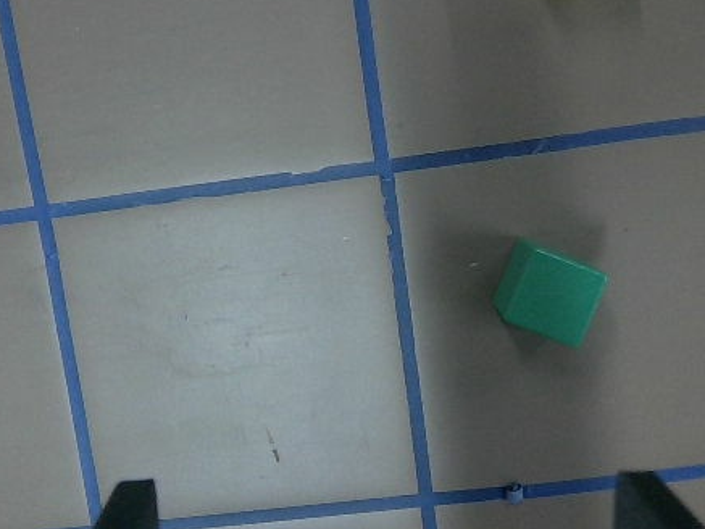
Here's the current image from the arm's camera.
(1) Taking depth into account, what's the distance between the point at (x=523, y=137) and the point at (x=63, y=466)? Roughly is fine.
Solution: 40 centimetres
(2) How much distance separates the camera from the point at (x=604, y=278)? Roughly is fine.
Solution: 46 centimetres
(3) What's the depth of the point at (x=523, y=137) in this frame? Roughly is fine.
Solution: 49 centimetres
(4) what is distance of the point at (x=284, y=78) to the camera
Roughly is fine.
Solution: 49 centimetres
(5) Is it more than 20 centimetres from the camera to the point at (x=699, y=171)?
Solution: yes
(6) How far does the point at (x=444, y=381) lie from the point of view of this shot? Roughly is fine.
Solution: 53 centimetres
